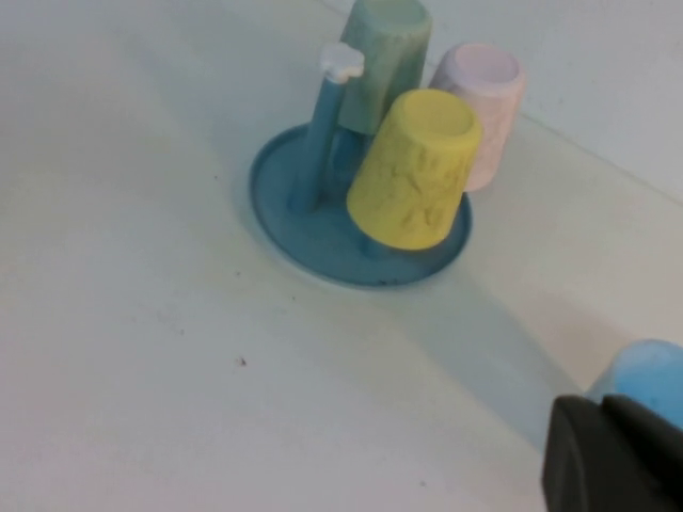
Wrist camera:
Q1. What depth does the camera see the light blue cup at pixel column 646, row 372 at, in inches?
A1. 15.7

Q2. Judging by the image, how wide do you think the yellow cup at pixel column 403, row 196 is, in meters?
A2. 0.064

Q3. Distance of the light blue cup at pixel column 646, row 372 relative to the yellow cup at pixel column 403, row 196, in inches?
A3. 7.2

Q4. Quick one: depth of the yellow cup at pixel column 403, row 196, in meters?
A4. 0.404

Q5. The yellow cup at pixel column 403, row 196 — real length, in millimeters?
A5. 103

